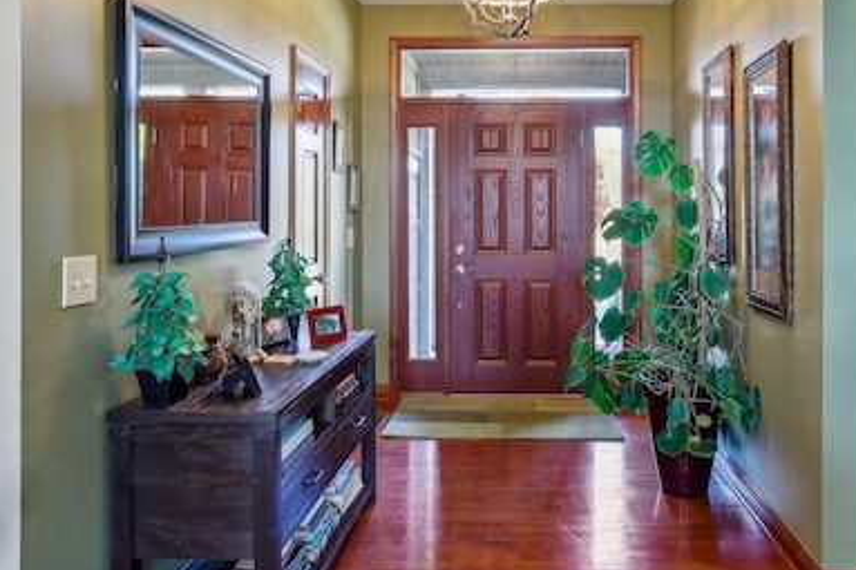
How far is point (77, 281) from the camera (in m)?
1.791
